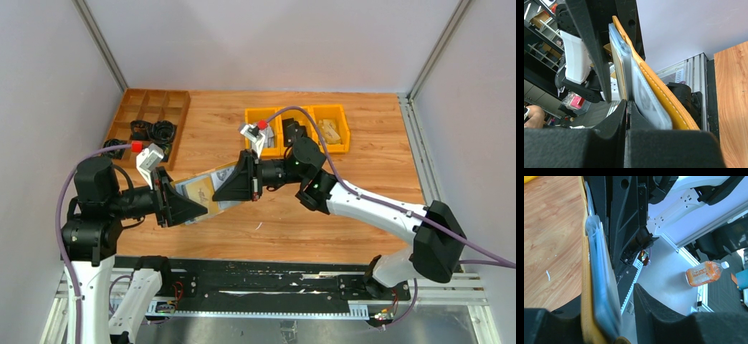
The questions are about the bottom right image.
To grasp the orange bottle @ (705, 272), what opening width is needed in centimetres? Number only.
10.5
